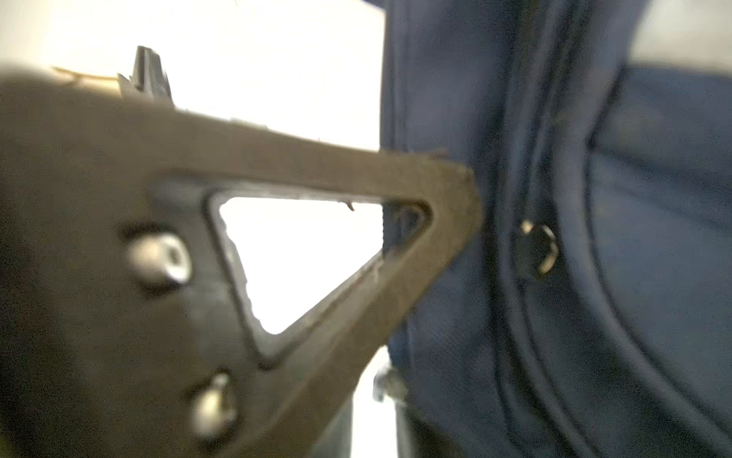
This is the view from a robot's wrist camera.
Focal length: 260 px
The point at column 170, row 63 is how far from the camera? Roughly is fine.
23 cm
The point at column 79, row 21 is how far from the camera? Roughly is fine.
31 cm
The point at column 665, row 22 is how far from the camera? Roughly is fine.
5 cm
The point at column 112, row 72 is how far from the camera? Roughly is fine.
34 cm
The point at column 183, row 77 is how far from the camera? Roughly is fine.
22 cm
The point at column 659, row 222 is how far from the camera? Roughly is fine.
6 cm
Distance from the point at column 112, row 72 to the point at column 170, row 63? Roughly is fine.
20 cm
